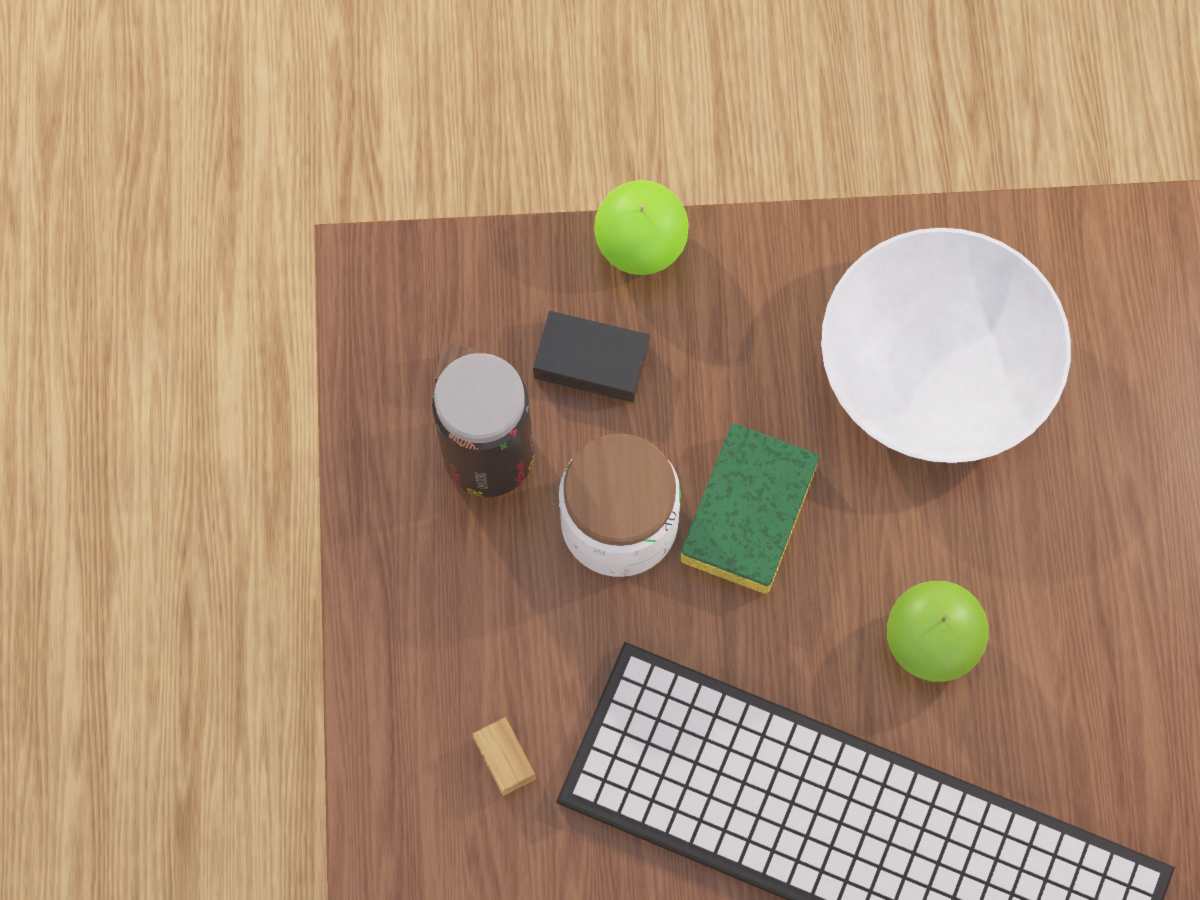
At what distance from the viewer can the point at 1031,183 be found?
278.9cm

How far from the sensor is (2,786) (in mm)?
2597

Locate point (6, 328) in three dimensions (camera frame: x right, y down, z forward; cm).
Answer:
(-64.4, -13.2, 274.6)

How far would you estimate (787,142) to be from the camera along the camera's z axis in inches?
110.43

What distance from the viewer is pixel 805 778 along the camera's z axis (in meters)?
1.856

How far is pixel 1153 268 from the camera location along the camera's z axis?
1991 millimetres

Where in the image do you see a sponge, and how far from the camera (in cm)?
[749,508], 190.4 cm

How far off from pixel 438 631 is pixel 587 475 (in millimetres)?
175

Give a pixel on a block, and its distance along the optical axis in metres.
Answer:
(591,356), 1.946 metres

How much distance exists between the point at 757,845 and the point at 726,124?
1166mm

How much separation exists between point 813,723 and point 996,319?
13.88 inches

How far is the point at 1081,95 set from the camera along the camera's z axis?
111.01 inches

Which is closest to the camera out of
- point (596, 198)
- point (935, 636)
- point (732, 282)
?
point (935, 636)

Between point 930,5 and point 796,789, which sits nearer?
point 796,789

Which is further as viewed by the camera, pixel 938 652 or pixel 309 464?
pixel 309 464

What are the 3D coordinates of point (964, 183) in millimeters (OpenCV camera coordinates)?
(402, -294, 2789)

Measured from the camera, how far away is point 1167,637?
1903mm

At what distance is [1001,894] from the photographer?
6.004 feet

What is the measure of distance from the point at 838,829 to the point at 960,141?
1.161 metres
